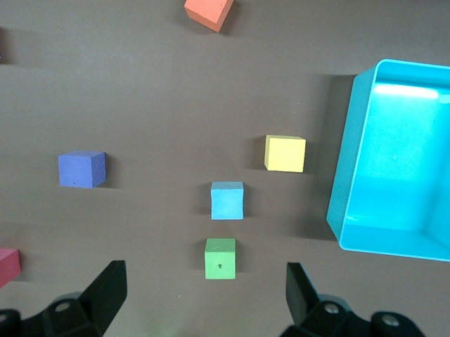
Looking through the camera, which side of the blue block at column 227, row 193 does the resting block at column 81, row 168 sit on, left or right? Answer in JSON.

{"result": "left"}

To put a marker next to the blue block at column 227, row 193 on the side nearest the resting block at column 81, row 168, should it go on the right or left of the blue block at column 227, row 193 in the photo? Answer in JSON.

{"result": "left"}

